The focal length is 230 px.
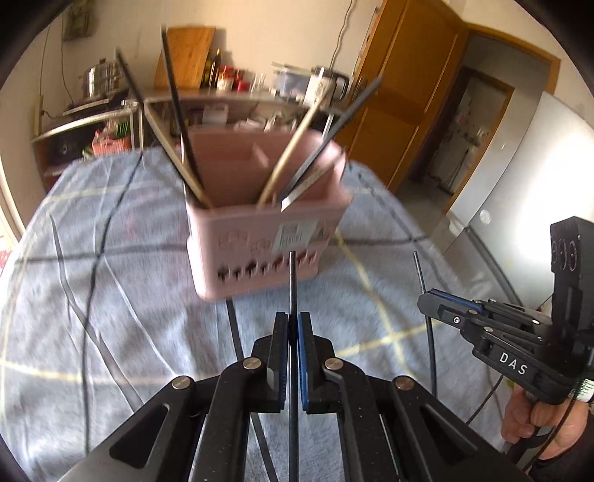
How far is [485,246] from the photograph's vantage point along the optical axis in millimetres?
696

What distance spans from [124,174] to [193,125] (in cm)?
112.9

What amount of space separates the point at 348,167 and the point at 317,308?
1.372 feet

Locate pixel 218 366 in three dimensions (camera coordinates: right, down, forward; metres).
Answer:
(-0.067, 0.095, 0.179)

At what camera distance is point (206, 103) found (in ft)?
3.559

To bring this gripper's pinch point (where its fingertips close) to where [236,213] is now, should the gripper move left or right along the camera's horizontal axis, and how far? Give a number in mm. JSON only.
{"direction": "left", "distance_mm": 41}

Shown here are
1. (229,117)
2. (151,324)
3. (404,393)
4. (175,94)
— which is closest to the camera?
(404,393)

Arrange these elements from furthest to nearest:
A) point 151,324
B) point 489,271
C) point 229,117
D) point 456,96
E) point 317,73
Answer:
point 456,96 > point 229,117 > point 317,73 > point 489,271 > point 151,324

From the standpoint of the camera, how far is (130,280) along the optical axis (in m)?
0.203

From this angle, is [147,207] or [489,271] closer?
[147,207]

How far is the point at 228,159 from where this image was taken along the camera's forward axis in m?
0.206

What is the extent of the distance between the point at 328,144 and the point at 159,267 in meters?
0.214

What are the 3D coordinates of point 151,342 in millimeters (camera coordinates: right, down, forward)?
(-133, 77, 172)

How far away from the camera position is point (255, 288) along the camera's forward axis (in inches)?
9.43

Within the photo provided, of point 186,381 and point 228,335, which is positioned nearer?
point 186,381

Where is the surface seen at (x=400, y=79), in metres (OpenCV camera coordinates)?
(0.678, -1.155, 1.004)

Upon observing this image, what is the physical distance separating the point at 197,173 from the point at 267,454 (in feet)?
0.763

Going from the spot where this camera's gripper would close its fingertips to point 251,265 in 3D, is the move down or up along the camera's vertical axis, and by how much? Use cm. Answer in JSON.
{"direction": "up", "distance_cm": 2.9}

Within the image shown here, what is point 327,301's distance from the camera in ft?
0.834

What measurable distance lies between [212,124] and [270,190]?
1.362 m

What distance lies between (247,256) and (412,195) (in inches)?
110.58

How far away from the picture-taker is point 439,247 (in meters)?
1.840

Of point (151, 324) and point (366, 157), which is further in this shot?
point (366, 157)

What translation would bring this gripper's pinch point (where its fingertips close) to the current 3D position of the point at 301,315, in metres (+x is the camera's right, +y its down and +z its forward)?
(0.004, -0.006, -0.015)

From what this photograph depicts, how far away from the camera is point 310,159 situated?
159mm

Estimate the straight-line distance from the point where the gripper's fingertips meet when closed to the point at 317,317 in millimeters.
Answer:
114

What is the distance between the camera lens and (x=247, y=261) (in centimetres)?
20.8
